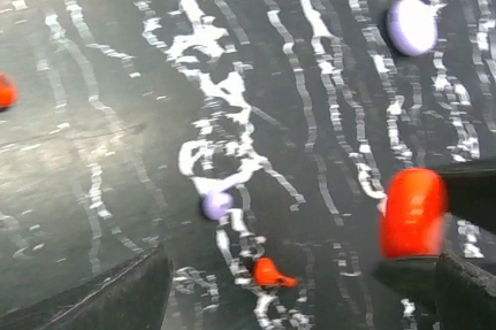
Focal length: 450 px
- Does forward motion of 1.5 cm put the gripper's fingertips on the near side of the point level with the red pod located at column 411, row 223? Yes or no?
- Yes
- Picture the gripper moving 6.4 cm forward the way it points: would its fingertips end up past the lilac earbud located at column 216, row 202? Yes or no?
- No
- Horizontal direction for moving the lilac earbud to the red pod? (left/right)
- Right
